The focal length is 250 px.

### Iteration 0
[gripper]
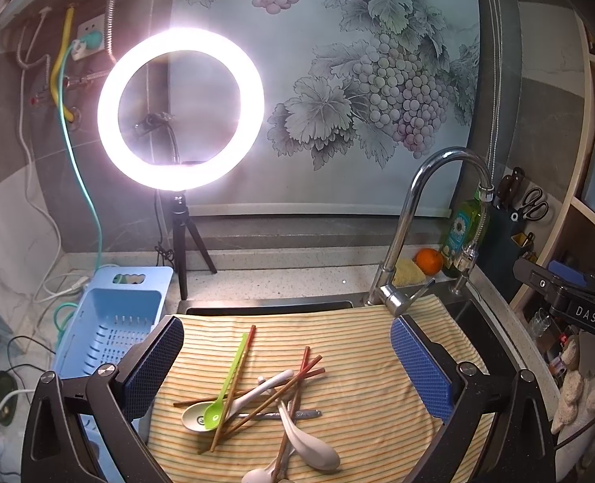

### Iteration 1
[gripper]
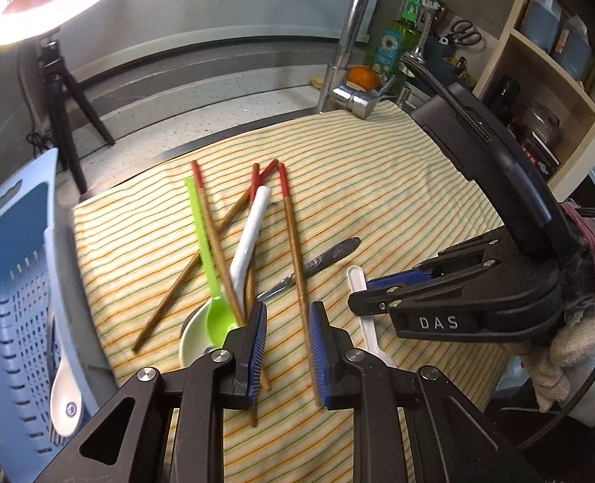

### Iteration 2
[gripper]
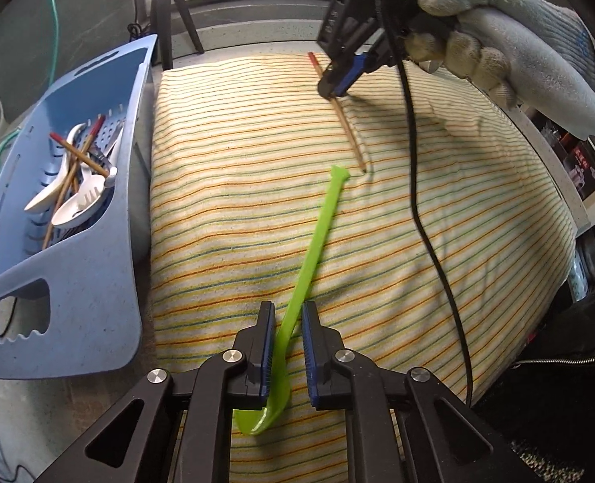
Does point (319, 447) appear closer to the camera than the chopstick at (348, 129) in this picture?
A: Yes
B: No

A

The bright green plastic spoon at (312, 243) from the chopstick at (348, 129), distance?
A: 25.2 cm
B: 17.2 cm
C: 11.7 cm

C

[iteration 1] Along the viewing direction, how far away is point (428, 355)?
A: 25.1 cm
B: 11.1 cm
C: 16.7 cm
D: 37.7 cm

C

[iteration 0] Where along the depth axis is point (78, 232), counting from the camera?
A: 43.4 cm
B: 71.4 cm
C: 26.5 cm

A

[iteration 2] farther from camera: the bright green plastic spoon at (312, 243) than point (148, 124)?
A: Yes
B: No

B

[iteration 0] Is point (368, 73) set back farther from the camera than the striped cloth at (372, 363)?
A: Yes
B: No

A

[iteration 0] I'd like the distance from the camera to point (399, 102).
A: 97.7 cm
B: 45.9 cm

B

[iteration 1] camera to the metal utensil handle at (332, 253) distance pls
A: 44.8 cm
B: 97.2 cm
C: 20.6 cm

C

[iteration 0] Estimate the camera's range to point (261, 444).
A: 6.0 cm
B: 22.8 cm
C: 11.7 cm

B

